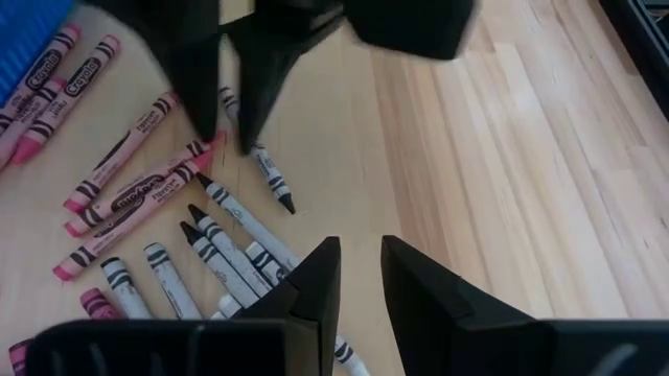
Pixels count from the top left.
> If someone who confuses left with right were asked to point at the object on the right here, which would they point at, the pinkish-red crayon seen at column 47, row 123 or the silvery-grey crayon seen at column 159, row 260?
the pinkish-red crayon
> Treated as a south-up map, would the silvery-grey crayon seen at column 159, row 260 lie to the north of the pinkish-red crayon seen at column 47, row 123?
yes
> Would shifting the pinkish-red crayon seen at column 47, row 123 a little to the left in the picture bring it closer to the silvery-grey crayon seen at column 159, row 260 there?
no
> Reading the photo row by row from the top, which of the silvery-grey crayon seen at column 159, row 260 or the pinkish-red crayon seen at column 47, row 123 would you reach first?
the pinkish-red crayon
